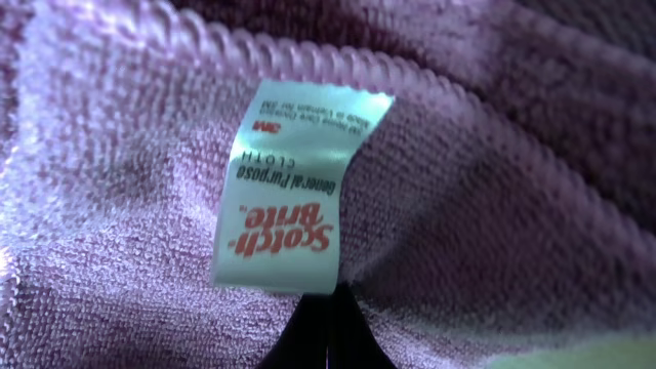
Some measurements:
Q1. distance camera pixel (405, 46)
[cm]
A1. 6.5 centimeters.

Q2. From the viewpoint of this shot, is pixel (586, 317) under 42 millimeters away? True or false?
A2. False.

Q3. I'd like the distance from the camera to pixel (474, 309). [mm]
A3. 92 millimeters.

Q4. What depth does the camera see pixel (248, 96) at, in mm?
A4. 65 millimeters.

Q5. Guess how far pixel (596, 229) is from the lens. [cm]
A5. 7.4 centimeters.

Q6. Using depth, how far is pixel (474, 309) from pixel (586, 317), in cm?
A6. 2.6 centimeters.

